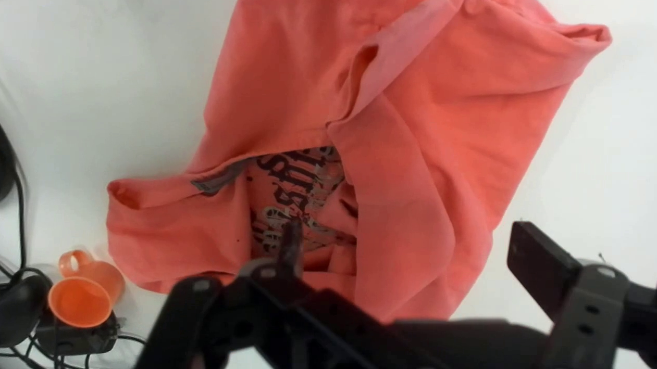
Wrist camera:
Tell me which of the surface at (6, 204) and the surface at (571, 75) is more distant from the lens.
The surface at (6, 204).

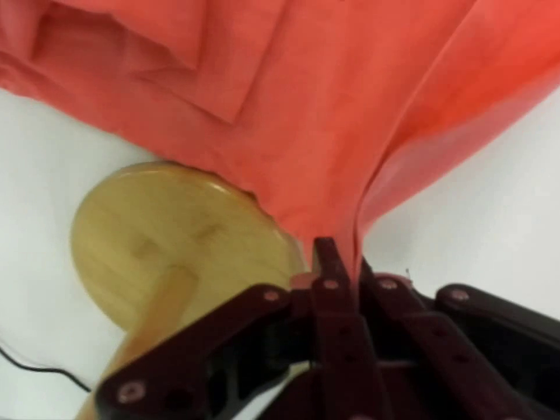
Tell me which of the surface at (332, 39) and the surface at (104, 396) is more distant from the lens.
The surface at (332, 39).

